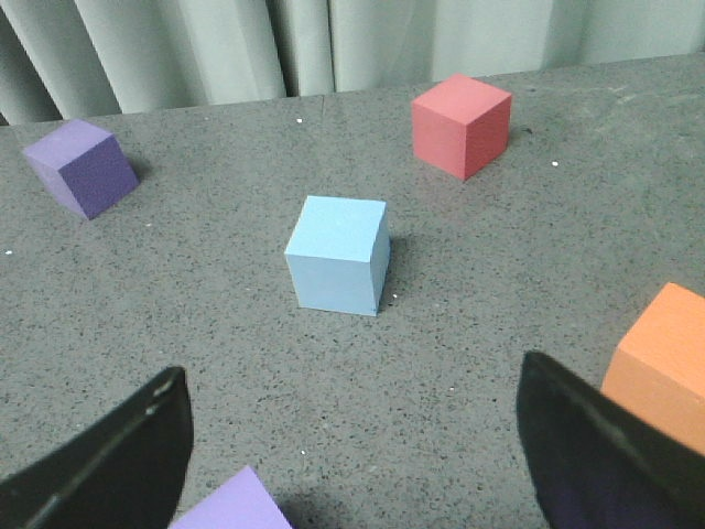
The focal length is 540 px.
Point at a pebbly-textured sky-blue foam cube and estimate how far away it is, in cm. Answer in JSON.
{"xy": [336, 254], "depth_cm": 36.1}
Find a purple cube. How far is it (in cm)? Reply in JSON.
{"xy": [79, 162], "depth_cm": 47.7}
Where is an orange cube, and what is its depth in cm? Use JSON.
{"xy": [654, 379], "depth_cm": 28.1}
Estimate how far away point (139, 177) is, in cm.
54.6
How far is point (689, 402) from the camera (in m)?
0.273
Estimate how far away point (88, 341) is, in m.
0.408
